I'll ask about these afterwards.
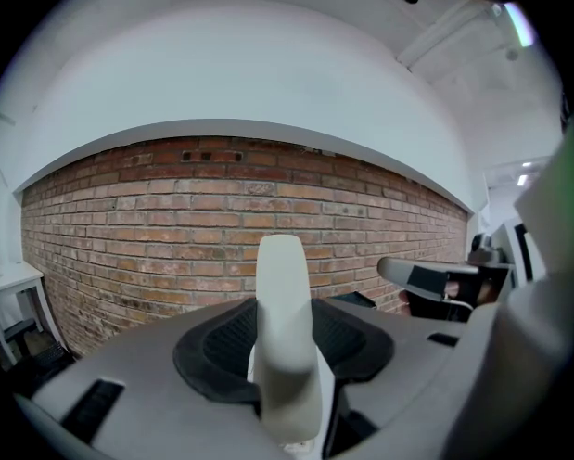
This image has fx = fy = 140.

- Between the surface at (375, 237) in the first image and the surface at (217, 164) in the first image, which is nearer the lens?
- the surface at (217, 164) in the first image
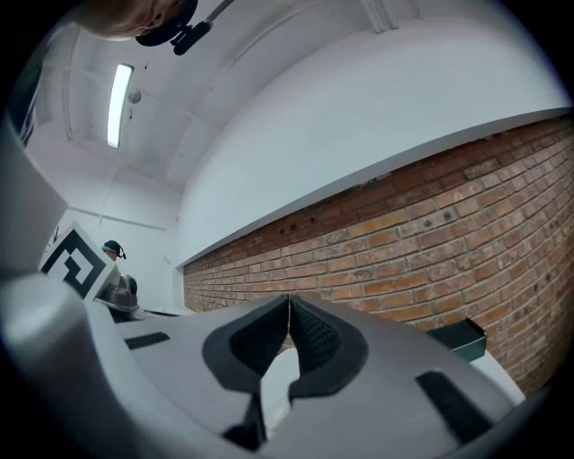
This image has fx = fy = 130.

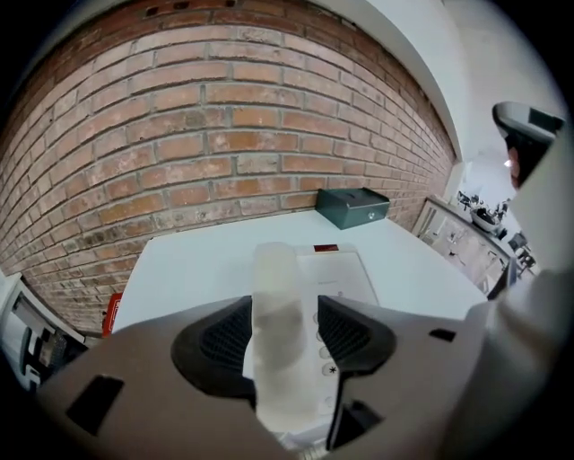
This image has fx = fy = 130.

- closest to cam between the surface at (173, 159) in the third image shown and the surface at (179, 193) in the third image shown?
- the surface at (173, 159) in the third image shown
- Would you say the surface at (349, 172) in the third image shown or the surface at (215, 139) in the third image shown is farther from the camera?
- the surface at (349, 172) in the third image shown
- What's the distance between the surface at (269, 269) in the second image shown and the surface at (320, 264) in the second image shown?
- 0.322 meters
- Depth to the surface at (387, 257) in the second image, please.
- 0.435 meters
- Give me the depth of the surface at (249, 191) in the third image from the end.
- 0.482 meters
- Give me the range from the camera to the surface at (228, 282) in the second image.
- 1.005 meters
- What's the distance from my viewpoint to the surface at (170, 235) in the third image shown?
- 0.316 meters
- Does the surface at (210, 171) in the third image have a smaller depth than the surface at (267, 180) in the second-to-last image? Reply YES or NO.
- YES
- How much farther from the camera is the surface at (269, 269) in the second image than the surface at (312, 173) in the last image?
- 0.362 meters
